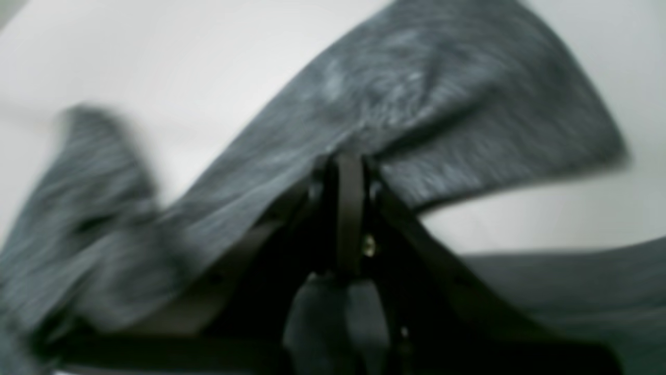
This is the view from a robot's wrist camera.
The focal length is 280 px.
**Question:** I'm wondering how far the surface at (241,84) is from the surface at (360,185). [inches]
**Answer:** 3.1 in

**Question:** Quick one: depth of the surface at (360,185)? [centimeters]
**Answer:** 9.8 cm

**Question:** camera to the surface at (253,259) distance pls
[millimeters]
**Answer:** 65 mm

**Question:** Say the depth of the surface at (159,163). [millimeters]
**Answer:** 138 mm

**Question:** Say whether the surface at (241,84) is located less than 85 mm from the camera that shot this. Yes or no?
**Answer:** no

